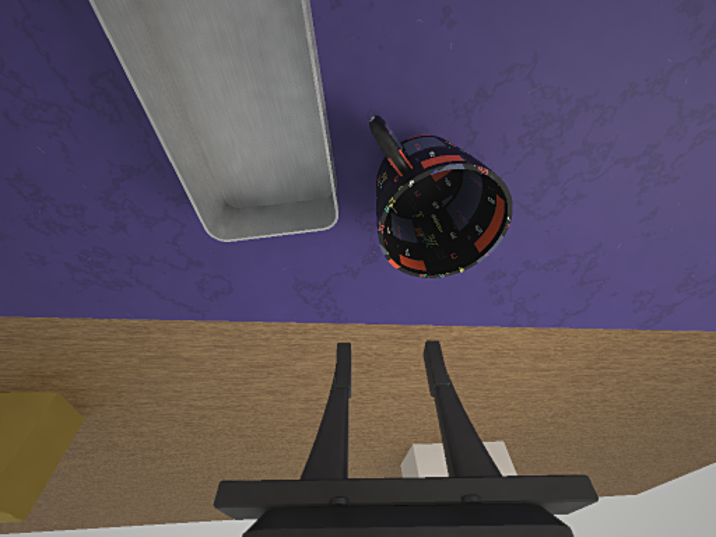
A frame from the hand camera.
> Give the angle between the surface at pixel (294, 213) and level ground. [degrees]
90 deg
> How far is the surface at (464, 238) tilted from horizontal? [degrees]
85 deg
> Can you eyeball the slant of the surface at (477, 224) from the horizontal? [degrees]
85 deg
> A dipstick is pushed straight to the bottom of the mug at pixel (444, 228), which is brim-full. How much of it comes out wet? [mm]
78 millimeters
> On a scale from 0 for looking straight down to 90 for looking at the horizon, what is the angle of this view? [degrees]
41 deg
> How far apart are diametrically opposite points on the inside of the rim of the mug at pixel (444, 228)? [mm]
90 millimeters
